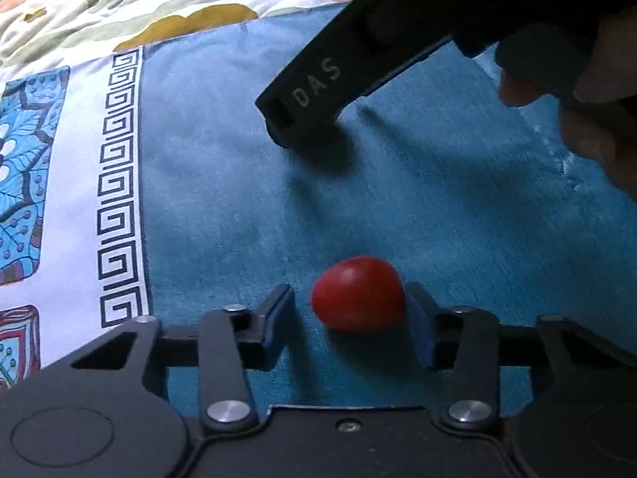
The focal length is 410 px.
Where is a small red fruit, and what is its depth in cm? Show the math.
Location: (357, 294)
Opposite edges: (347, 258), (365, 332)
Apparent size = sqrt((365 - 347)^2 + (332 - 258)^2) = 76 px
Real size ≈ 2.7 cm
Depth = focal length * real size / apparent size = 410 * 2.7 / 76 = 14.6 cm
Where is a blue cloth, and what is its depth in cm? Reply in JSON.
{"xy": [458, 188], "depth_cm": 20.5}
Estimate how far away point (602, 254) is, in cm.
18.3
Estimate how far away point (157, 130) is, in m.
0.22
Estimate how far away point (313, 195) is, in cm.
19.8
